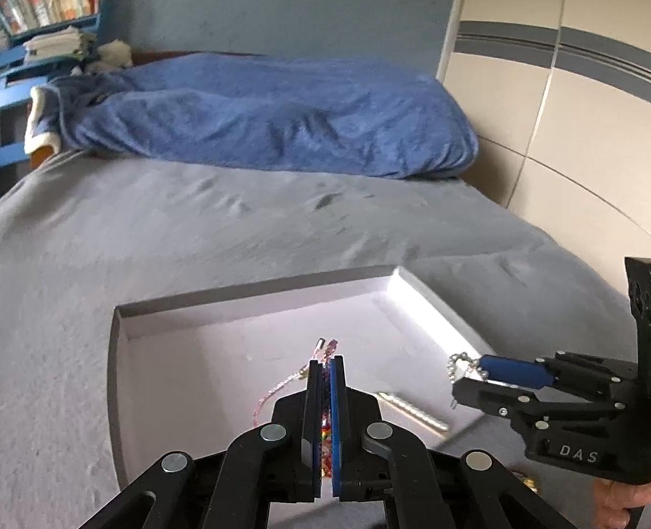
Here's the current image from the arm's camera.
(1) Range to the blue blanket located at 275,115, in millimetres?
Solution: 796 mm
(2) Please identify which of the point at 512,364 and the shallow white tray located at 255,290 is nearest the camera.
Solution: The point at 512,364
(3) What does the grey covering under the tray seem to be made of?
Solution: Fabric
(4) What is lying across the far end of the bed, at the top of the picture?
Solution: A blue blanket or cover
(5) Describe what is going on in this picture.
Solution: A black gripper with blue pads reaches over a shallow white tray on a grey-covered bed, with its jaws close to some colourful beaded strands. A second black gripper comes in from the right, near a silvery beaded item, with part of a hand visible below it. Behind the tray are a rolled or folded blue cover, a blue shelf and cream panels with grey stripes.
